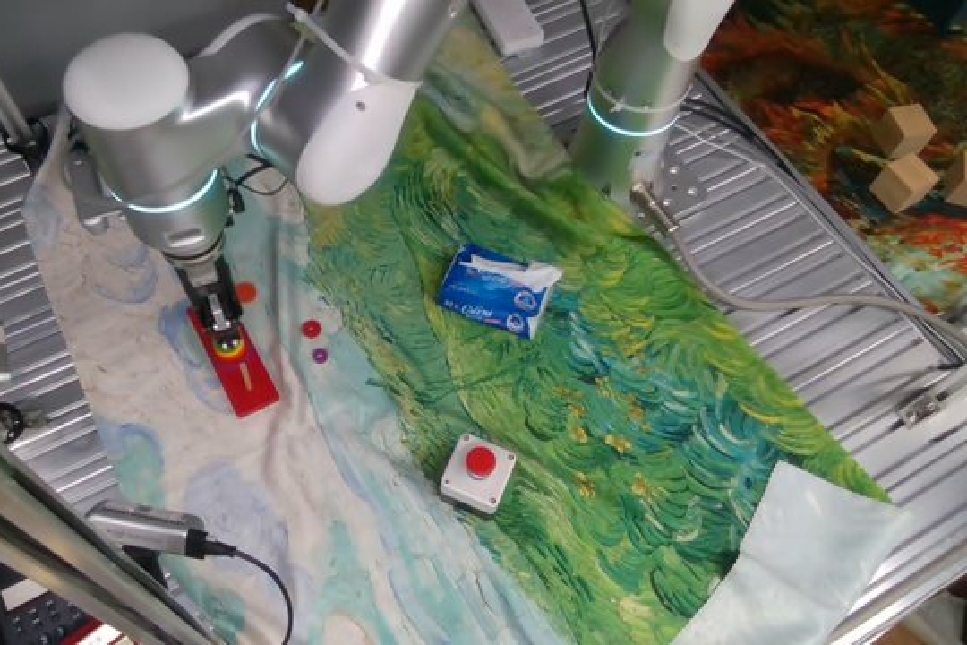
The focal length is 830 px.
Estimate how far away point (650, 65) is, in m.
0.983
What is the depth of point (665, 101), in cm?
103.4
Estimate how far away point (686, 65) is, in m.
0.989
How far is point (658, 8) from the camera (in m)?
0.910
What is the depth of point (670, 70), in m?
0.987
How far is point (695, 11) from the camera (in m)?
0.891
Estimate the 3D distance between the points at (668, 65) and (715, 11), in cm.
8.0
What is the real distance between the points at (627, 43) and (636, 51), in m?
0.015
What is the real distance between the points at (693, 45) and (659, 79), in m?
0.057
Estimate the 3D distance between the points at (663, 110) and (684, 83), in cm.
4.2
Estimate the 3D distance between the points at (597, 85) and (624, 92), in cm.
5.0
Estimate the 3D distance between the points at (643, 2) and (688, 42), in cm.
7.1
